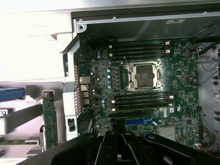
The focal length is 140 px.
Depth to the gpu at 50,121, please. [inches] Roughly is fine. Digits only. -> 12
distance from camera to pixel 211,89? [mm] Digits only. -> 370
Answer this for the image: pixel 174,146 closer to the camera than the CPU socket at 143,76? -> Yes.
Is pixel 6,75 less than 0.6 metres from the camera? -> Yes.
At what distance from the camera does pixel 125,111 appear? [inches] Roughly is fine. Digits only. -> 14
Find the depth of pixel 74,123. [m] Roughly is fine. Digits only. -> 0.20
